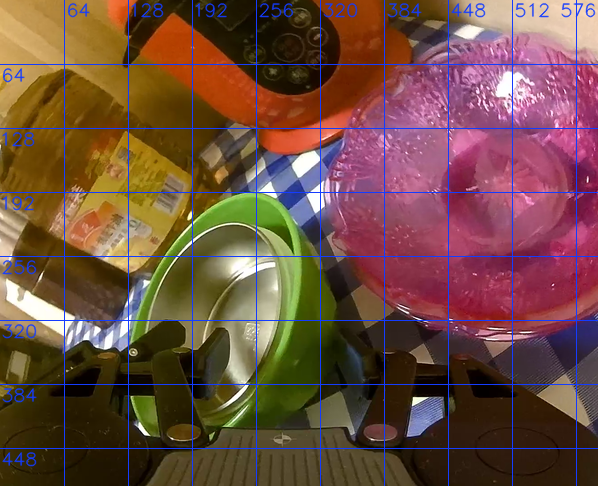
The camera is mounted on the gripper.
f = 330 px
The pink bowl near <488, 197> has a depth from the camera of 0.171 m.
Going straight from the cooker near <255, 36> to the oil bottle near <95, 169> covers 0.196 m.
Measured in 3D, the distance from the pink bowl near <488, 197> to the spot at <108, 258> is 0.376 m.
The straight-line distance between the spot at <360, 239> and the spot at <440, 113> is 0.112 m.
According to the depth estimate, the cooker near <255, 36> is 0.209 m from the camera.
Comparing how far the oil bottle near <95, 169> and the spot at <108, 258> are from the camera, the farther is the spot at <108, 258>.
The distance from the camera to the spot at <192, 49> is 0.221 m.
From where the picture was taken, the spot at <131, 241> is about 0.326 m away.
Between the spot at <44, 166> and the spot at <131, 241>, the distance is 0.126 m.
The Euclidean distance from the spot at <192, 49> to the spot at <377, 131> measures 0.156 m.
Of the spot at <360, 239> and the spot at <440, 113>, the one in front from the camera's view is the spot at <360, 239>.
